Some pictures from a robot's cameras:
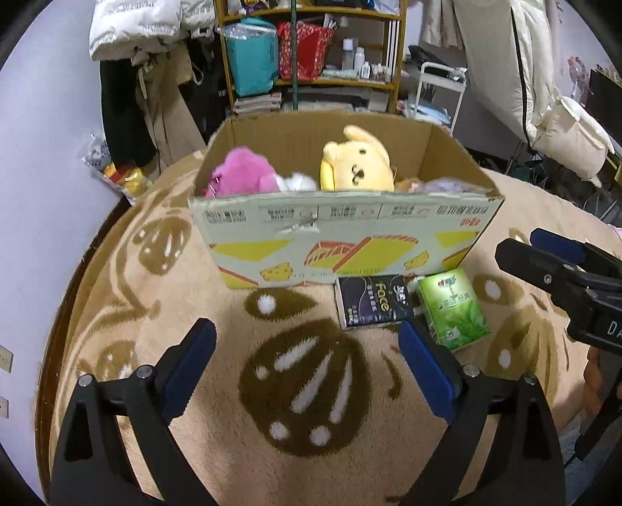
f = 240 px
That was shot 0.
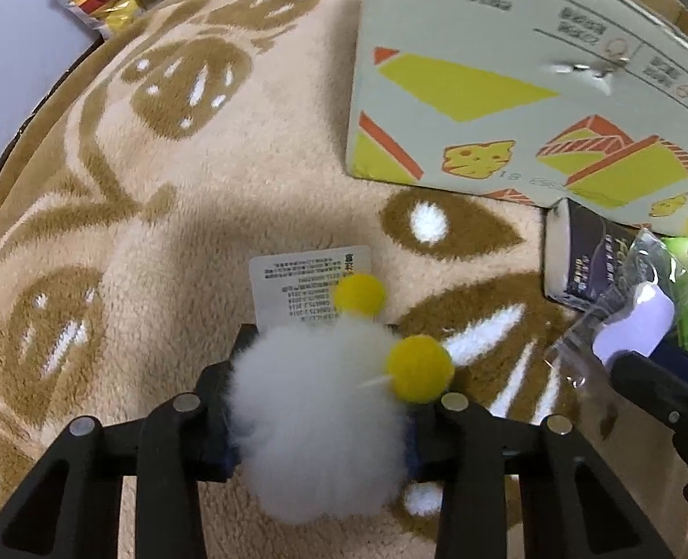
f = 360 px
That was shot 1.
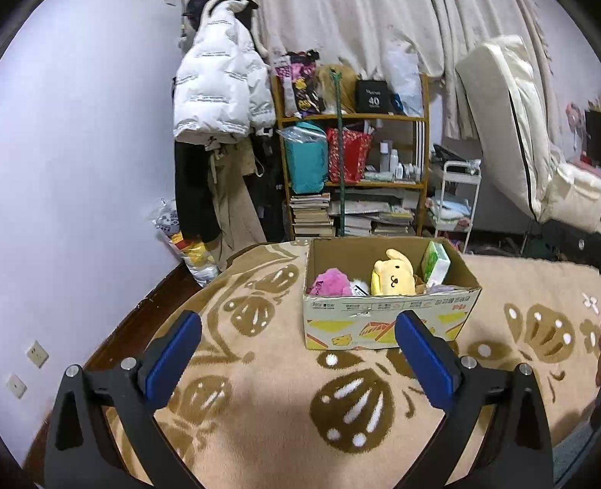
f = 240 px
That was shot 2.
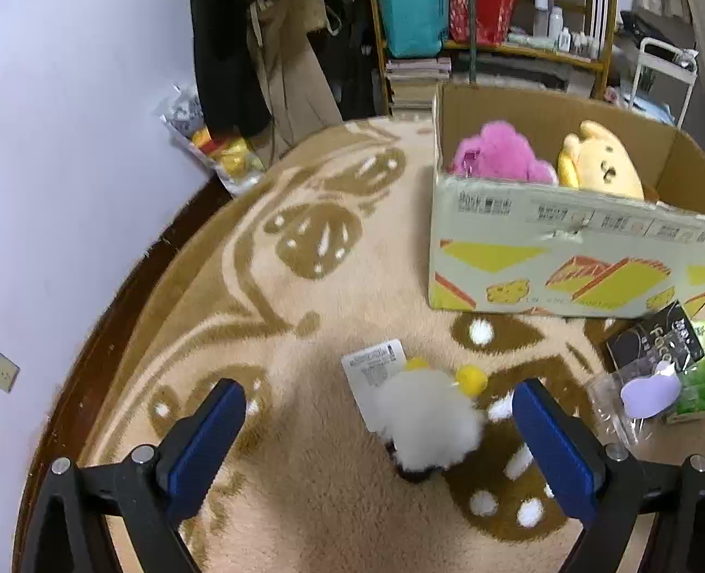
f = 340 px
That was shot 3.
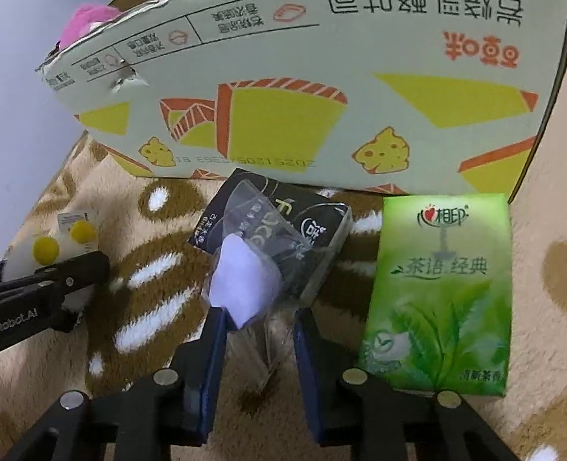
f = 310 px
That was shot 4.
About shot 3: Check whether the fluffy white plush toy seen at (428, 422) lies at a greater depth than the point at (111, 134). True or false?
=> false
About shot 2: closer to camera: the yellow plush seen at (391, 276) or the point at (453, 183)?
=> the yellow plush seen at (391, 276)
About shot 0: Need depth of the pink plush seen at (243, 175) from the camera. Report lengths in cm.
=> 13.9 centimeters
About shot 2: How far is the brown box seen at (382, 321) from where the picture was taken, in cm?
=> 27.5 centimeters
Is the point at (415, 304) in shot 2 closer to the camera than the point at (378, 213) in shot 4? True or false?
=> false
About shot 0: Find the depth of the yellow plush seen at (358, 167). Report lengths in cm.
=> 19.0 centimeters
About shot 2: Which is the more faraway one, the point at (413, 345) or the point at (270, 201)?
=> the point at (270, 201)
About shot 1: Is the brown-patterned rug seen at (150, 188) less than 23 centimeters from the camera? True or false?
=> true
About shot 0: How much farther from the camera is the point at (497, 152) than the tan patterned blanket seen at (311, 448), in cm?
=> 95.6 centimeters
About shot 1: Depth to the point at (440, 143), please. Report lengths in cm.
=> 12.2 centimeters
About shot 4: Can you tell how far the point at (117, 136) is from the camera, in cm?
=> 16.4 centimeters
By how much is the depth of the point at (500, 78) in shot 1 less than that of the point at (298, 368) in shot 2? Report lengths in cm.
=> 21.3 centimeters
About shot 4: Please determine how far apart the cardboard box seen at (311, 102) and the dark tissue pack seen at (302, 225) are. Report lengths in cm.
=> 4.9 centimeters
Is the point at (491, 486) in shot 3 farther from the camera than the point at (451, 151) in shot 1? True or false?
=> true
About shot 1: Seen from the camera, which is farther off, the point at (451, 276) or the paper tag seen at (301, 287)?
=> the point at (451, 276)
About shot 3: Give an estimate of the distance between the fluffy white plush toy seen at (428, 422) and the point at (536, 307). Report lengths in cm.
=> 11.8 centimeters
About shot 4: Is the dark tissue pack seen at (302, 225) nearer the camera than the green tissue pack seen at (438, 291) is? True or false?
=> false
